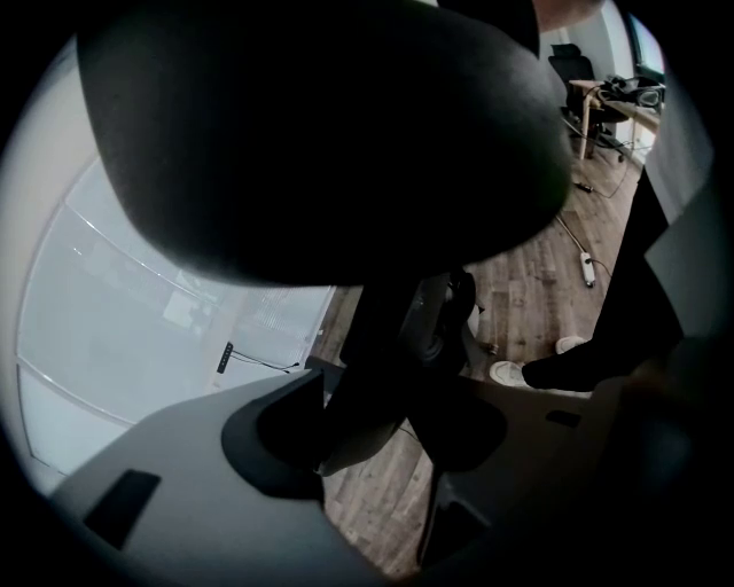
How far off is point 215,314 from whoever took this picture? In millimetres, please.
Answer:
1005 millimetres
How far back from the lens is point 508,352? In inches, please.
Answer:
28.5 inches
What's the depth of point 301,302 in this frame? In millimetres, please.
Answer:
1557 millimetres
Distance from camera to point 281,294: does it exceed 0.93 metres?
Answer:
Yes
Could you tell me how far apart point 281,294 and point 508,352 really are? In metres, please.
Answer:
1.651 metres
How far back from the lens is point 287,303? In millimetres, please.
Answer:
1453 millimetres
